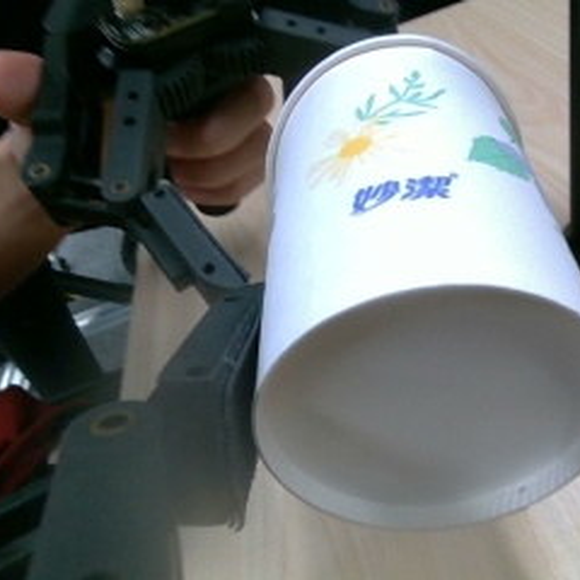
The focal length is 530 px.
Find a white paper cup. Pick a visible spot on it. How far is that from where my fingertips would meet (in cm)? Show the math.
Where the fingertips would meet: pixel (410, 319), depth ≈ 11.2 cm
White paper cup: pixel (438, 387), depth ≈ 6.3 cm
Forward = object depth - fingertip depth = 6.3 - 11.2 = -4.9 cm
Right of the fingertips ≈ 0.0 cm
Down from the fingertips ≈ 0.5 cm
Straight-line distance = sqrt(forward^2 + right^2 + down^2) = sqrt((-4.9)^2 + 0.0^2 + 0.5^2) = 4.9 cm
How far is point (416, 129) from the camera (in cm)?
7.6
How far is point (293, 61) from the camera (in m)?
0.17
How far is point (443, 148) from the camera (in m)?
0.07
